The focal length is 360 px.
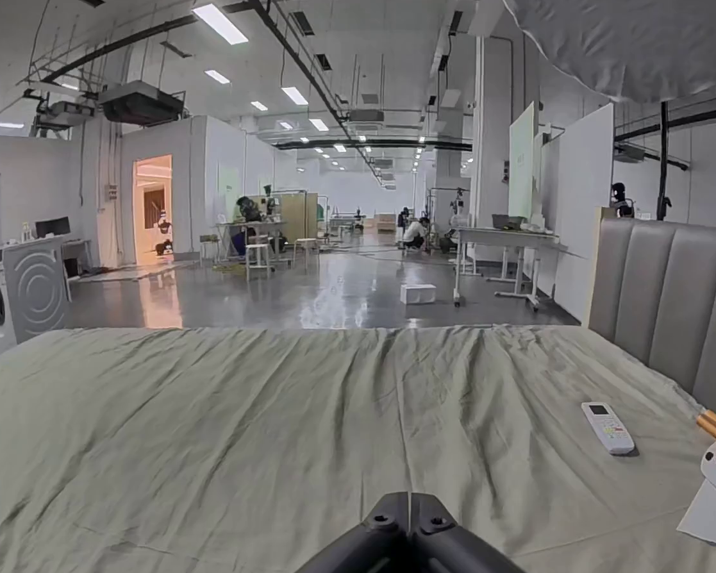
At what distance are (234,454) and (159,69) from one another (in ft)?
26.414

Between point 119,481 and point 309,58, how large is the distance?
8029mm

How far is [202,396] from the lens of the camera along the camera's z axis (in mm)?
622

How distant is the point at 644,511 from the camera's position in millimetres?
275

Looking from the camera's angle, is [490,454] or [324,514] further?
[490,454]

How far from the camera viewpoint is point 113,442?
0.461 metres

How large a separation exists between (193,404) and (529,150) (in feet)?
13.254

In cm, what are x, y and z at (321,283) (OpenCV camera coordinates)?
(-44.9, -4.0, 447.5)

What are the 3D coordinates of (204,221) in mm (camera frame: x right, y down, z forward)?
(-3010, -1324, 6762)

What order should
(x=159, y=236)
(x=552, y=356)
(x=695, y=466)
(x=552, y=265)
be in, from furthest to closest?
1. (x=159, y=236)
2. (x=552, y=265)
3. (x=552, y=356)
4. (x=695, y=466)

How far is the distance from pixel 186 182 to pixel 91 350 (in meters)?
6.774

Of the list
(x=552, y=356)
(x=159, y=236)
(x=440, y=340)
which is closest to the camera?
(x=552, y=356)

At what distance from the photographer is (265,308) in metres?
3.458

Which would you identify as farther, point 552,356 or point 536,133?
point 536,133

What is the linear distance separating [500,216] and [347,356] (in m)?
3.290

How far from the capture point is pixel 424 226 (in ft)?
22.939

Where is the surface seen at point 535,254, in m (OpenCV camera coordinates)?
(1.835, -0.377, 3.504)

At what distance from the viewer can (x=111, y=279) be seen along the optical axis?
5.587m

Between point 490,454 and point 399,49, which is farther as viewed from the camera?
point 399,49

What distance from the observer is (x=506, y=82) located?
5.224 meters

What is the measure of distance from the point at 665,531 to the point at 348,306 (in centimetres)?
324.4

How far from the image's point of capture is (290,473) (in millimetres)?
413

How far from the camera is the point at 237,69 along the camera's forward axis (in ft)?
21.756
